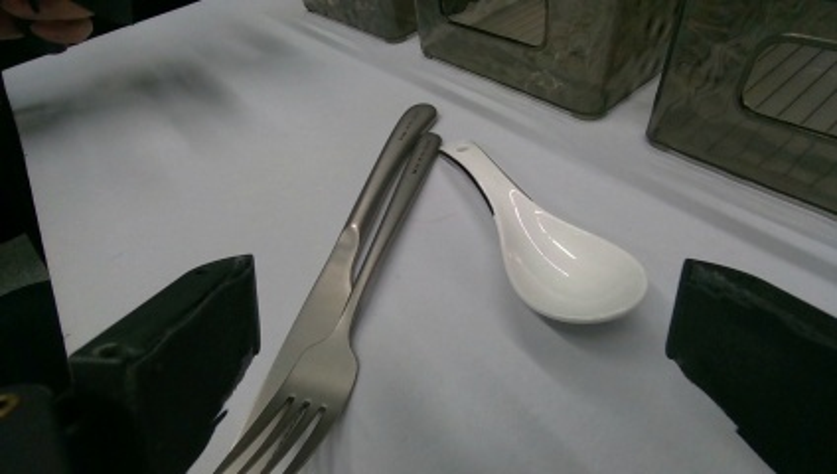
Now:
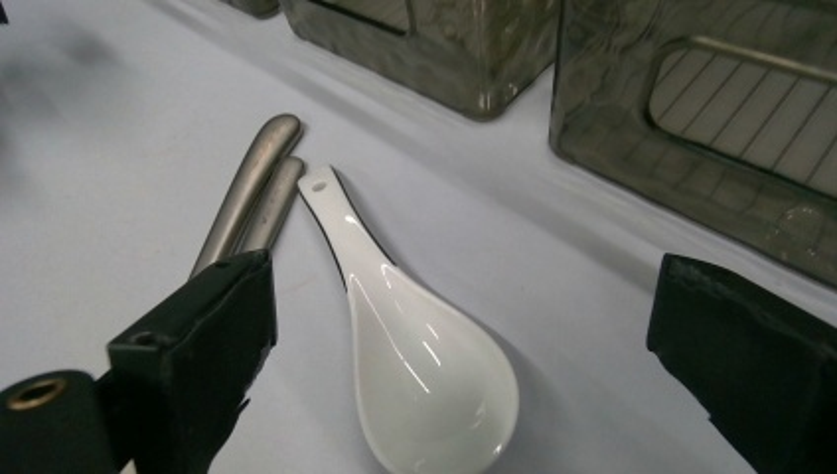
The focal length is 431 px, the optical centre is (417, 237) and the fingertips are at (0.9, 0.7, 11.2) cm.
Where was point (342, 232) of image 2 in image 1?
[488, 178]
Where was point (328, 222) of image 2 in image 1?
[475, 171]
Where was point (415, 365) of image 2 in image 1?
[556, 260]
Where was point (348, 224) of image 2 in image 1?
[492, 173]
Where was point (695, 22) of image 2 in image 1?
[787, 23]
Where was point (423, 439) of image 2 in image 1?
[567, 300]
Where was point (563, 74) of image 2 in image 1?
[671, 73]
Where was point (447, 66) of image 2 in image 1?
[565, 75]
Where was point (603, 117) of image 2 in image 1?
[702, 108]
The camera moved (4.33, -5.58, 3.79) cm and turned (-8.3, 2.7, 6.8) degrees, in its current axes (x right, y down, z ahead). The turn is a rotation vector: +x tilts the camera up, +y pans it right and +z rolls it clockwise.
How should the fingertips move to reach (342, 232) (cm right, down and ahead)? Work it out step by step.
Match in image 1: (488, 178)
Lens distortion: small
With the camera's turn undone = (488, 178) rotated by (8.3, -2.7, -6.8) degrees = (458, 106)
Parallax in y = 106 - 232 = -126 px
Pixels from centre = 106 - 237 = -131 px
Depth = (focal length * move down - pixels from centre * move ahead) / parallax = (431 * (-5.58) - (-131) * 3.79) / (-126) = (-2404.98 - (-496.49)) / (-126) = -1908.49 / (-126) = 15.1 cm
Right of the camera = (x - centre x) * depth / focal length = (342 - 417) * 15.1 / 431 = -2.6 cm
Down from the camera = (y - centre y) * depth / focal length = (232 - 237) * 15.1 / 431 = -0.2 cm
From the fingertips = (right, down, depth) - fingertips = (-2.6, -0.2, 15.1) - (0.9, 0.7, 11.2) = (-3.5, -0.9, 3.9) cm
Is that point where the fingertips would close? no
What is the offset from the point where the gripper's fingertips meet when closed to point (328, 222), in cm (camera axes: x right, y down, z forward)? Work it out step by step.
Match in image 1: (475, 171)
Lens distortion: small
With the camera's turn undone = (475, 171) rotated by (8.3, -2.7, -6.8) degrees = (444, 100)
Parallax in y = 100 - 222 = -122 px
Pixels from centre = 100 - 237 = -137 px
Depth = (focal length * move down - pixels from centre * move ahead) / parallax = (431 * (-5.58) - (-137) * 3.79) / (-122) = (-2404.98 - (-519.23)) / (-122) = -1885.75 / (-122) = 15.5 cm
Right of the camera = (x - centre x) * depth / focal length = (328 - 417) * 15.5 / 431 = -3.2 cm
Down from the camera = (y - centre y) * depth / focal length = (222 - 237) * 15.5 / 431 = -0.5 cm
From the fingertips = (right, down, depth) - fingertips = (-3.2, -0.5, 15.5) - (0.9, 0.7, 11.2) = (-4.1, -1.2, 4.3) cm
Is that point where the fingertips would close? no
